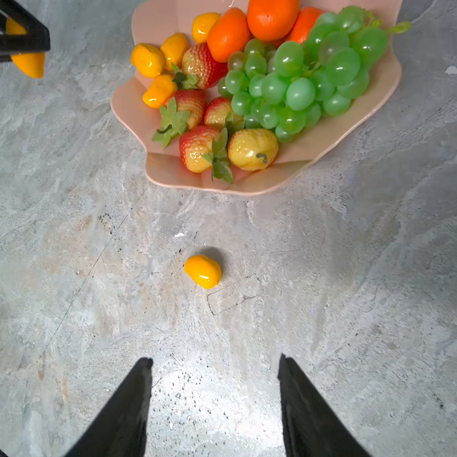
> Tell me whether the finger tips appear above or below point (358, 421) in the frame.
above
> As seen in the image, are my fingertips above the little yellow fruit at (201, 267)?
no
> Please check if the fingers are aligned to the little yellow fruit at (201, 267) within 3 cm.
no
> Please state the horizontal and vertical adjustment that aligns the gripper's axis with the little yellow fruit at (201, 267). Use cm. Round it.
left: 1 cm; down: 5 cm
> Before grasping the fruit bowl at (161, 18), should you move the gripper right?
no
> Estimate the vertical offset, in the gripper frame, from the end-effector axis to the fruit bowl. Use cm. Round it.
up: 15 cm
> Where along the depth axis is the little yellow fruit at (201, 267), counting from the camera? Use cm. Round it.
24 cm
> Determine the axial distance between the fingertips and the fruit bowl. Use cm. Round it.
28 cm
